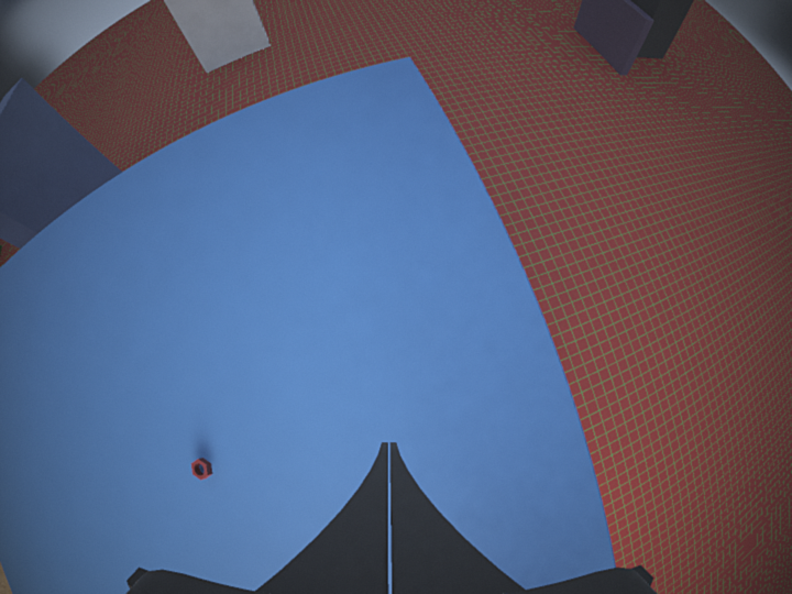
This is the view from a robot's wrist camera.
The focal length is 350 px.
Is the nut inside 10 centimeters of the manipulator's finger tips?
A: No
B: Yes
A: No

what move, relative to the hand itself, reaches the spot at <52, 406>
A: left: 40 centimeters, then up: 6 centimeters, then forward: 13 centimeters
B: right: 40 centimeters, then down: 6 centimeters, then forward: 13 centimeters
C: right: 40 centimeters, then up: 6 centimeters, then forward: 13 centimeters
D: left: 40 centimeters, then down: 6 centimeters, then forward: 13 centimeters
D: left: 40 centimeters, then down: 6 centimeters, then forward: 13 centimeters

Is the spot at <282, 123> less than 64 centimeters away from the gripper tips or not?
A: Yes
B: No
A: Yes

